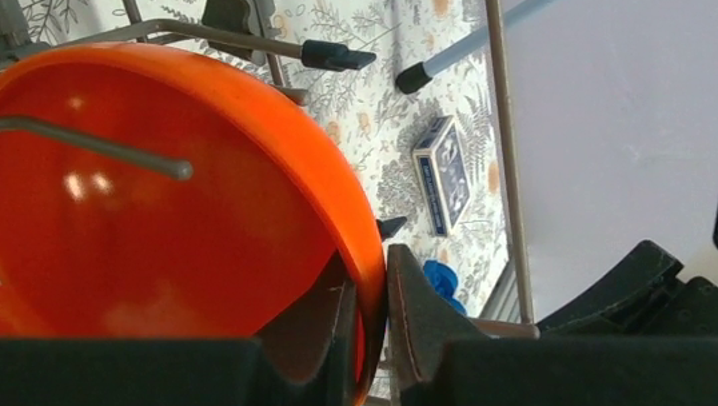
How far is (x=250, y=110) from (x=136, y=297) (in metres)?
0.089

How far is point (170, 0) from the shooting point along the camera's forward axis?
0.259 metres

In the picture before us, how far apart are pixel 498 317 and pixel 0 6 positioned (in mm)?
637

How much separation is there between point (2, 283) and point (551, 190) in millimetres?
680

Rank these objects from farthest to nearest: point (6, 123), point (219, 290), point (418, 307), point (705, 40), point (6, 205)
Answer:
point (705, 40), point (219, 290), point (6, 205), point (6, 123), point (418, 307)

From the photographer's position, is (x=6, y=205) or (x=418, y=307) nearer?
(x=418, y=307)

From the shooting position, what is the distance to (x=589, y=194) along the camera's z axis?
0.720 metres

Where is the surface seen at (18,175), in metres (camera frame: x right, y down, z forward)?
(-0.089, -0.007, 0.154)

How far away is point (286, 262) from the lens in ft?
0.549

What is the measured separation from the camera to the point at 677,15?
0.579 meters

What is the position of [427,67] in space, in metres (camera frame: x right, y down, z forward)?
(0.054, -0.105, 0.440)

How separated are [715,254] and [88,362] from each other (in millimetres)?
299

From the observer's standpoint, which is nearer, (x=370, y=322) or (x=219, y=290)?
(x=370, y=322)

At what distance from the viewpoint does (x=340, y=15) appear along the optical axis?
38.2 centimetres

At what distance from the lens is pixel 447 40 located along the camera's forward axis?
0.547 metres

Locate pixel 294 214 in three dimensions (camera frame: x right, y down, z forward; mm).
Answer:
(-18, 3, 159)

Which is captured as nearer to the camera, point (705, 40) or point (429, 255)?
point (429, 255)

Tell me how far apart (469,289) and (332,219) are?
52.4 centimetres

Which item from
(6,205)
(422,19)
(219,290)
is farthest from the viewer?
(422,19)

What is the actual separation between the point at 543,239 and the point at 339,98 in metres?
0.496

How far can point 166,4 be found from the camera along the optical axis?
0.847 feet

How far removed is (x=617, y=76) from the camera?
63.6 cm

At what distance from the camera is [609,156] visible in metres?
0.685
